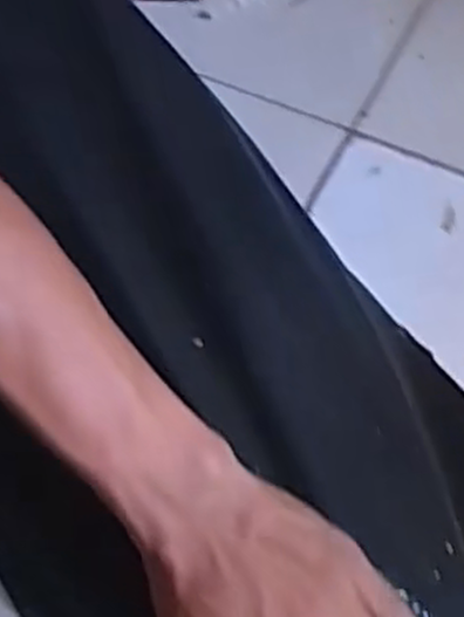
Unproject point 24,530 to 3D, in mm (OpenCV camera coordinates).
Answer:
(-131, 142, 612)

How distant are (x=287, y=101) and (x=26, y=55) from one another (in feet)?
0.746

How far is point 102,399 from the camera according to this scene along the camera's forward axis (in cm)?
39.7

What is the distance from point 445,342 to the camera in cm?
67.0

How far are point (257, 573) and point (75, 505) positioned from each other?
20.7 centimetres

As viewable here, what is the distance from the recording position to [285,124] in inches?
30.36

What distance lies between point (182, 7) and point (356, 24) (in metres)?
0.154

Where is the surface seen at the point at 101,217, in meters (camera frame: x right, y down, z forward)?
(-0.082, -0.058, 0.605)

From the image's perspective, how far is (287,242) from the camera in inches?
23.03

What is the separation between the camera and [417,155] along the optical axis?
0.746 metres

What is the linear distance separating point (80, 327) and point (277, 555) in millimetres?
131

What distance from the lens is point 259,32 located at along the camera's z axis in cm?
81.3

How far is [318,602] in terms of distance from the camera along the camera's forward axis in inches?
15.92

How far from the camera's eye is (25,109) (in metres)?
0.640

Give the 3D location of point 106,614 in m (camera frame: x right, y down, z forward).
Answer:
(-0.075, 0.185, 0.576)

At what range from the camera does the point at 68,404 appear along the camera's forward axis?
39.2 centimetres
